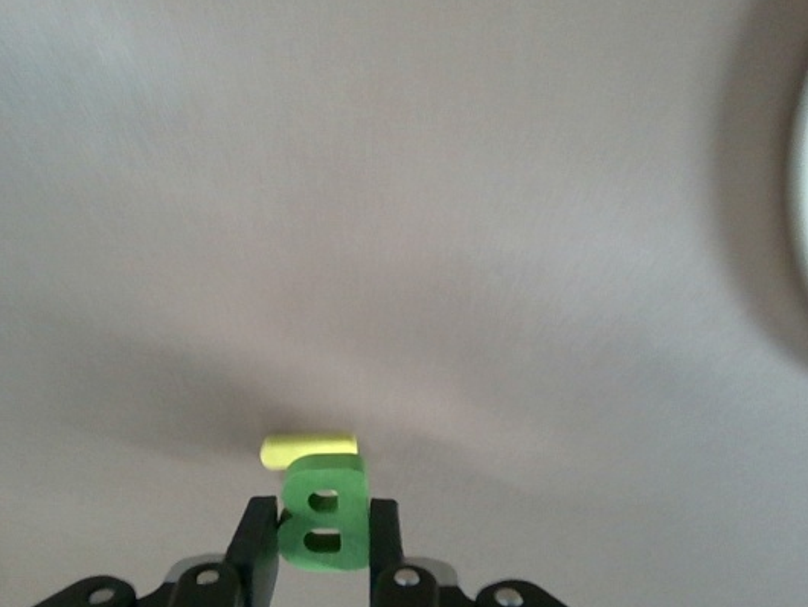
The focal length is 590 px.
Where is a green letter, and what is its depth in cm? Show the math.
Location: (325, 531)
Endpoints: (323, 455), (323, 571)
Size in pixels = 571 - 455 = 116 px
Real size: about 3.1 cm
Depth = focal length * real size / size in pixels = 590 * 3.1 / 116 = 15.8 cm
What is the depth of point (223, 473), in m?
0.21
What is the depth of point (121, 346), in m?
0.20
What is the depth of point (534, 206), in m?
0.20
